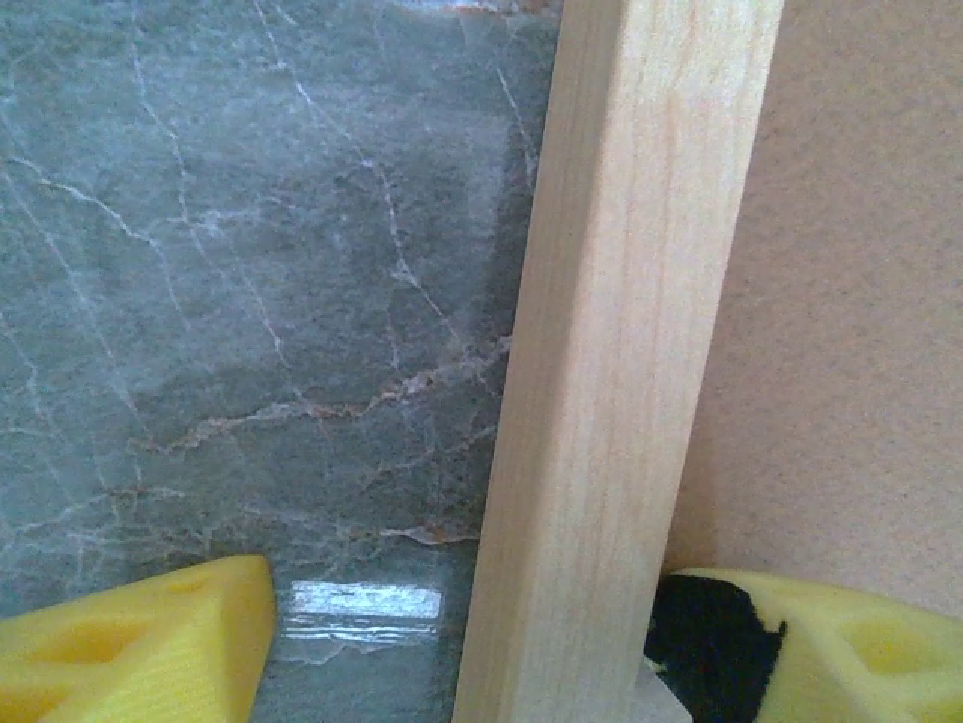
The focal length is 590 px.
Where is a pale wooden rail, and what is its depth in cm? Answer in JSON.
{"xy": [659, 79], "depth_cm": 6.3}
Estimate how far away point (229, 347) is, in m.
0.085
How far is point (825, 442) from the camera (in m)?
0.101
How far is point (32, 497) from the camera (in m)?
0.085
